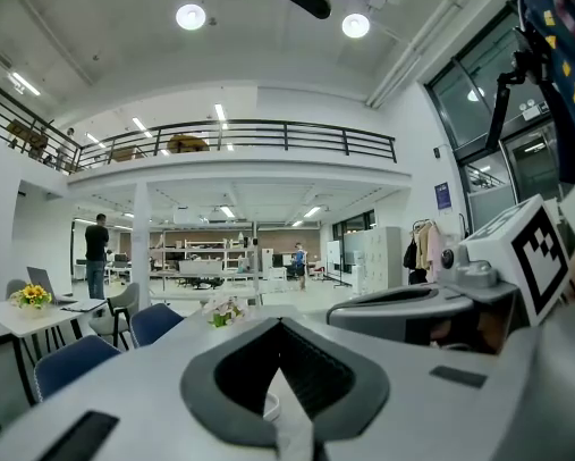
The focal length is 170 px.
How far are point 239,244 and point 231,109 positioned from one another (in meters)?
3.71

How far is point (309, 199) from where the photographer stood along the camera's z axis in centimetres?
459.9

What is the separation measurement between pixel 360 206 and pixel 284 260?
2.97 meters

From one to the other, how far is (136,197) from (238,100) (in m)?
3.35

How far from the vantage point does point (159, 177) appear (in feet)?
8.21

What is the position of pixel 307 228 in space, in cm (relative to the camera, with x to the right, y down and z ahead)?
(70.6, -6.2, 590.5)

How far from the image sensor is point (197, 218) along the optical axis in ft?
8.79

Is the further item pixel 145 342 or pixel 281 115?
pixel 281 115

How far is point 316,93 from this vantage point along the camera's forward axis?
366.4cm

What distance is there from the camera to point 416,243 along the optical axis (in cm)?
269.8

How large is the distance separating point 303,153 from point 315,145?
588mm

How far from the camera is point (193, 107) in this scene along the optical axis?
3638 millimetres

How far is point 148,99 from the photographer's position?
2930 millimetres

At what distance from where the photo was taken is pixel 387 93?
3.29 metres

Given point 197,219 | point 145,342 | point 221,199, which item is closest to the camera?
point 145,342

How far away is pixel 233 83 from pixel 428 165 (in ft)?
14.97

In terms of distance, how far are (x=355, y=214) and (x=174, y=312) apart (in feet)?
17.94

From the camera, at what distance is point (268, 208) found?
5118 mm

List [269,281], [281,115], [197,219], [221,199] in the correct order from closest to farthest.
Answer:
[197,219], [281,115], [221,199], [269,281]

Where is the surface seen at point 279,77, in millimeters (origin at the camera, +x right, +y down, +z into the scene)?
(-136, -3482, 3179)

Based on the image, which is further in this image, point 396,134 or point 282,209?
point 282,209

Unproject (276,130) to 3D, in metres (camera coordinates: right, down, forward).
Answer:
(-0.211, -2.030, 3.191)
